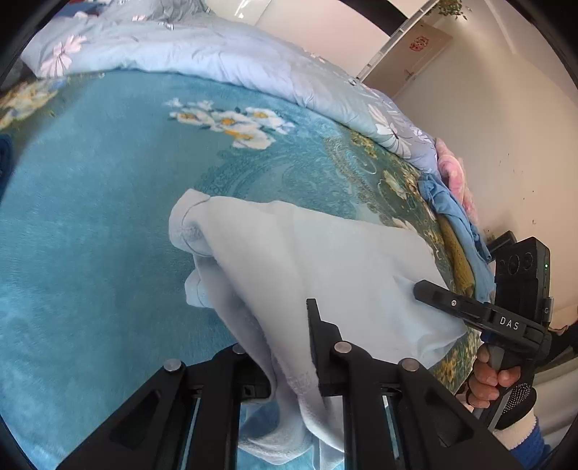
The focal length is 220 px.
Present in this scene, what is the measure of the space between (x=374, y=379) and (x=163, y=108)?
1.271ft

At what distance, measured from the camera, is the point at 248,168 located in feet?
0.871

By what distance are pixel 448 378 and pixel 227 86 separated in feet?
2.311

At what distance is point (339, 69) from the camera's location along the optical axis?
105.5 cm

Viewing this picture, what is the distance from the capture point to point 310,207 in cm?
28.0

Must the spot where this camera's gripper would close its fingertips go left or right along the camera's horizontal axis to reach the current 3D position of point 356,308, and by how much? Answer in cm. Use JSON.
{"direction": "right", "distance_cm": 4.6}

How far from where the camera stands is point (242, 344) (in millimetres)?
82

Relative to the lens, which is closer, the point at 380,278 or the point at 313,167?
the point at 380,278

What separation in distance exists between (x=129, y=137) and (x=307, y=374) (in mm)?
303

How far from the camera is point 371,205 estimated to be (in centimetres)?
36.1

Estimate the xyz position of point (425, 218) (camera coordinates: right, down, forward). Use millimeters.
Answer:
(346, -77, 479)

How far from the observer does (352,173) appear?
0.387 m

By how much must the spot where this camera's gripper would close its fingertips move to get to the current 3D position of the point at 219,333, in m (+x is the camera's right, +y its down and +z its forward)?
(-0.053, 0.032, 0.028)

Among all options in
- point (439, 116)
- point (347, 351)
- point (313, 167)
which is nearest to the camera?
point (347, 351)

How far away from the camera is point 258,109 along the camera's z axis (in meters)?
0.357

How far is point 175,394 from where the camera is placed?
0.052m

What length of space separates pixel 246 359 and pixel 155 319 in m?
0.105

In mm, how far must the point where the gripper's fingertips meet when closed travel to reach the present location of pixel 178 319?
87

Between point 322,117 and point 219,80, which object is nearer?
point 219,80

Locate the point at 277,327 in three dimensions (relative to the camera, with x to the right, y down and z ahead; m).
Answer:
(-0.004, 0.032, 0.087)

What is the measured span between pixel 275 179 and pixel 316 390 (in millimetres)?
255

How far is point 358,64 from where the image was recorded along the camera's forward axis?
4.404ft

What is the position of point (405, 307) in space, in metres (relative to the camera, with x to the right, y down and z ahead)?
(0.094, 0.047, 0.156)

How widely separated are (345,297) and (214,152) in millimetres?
233

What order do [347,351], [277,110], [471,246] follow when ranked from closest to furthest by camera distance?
[347,351] < [277,110] < [471,246]

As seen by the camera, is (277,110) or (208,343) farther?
(277,110)

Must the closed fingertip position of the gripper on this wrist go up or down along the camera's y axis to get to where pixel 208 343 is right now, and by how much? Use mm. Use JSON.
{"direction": "down", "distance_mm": 37}
